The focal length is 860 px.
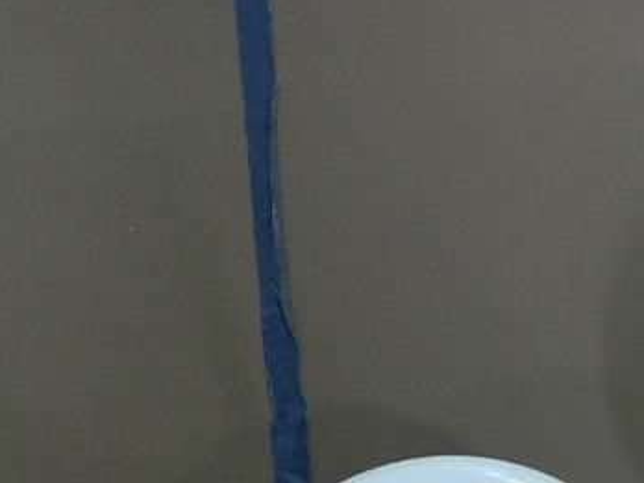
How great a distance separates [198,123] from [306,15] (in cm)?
4.3

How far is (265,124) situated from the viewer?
24.0cm

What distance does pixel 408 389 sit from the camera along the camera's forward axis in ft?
0.73

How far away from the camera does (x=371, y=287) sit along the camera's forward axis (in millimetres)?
228

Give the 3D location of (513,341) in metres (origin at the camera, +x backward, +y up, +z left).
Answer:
(-0.223, -0.026, -0.051)

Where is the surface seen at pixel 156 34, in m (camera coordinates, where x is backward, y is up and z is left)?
(-0.247, 0.056, 0.045)

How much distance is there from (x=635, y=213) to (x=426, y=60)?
0.07m

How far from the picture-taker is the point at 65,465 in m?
0.22

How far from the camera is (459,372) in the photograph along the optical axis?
0.22m

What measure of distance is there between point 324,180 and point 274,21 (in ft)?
0.16

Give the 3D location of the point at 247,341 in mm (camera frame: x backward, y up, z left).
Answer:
(-227, -26, 20)

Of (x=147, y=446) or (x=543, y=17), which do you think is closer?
(x=147, y=446)

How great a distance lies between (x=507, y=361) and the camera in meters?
0.22

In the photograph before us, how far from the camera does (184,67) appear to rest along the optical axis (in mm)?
245

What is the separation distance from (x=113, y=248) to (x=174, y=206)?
1.9cm

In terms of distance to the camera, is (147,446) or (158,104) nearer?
(147,446)

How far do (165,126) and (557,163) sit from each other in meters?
0.11

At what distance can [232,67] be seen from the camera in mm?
244

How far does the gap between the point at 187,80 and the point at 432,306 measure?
0.298 ft

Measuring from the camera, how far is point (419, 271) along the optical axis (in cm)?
22.9
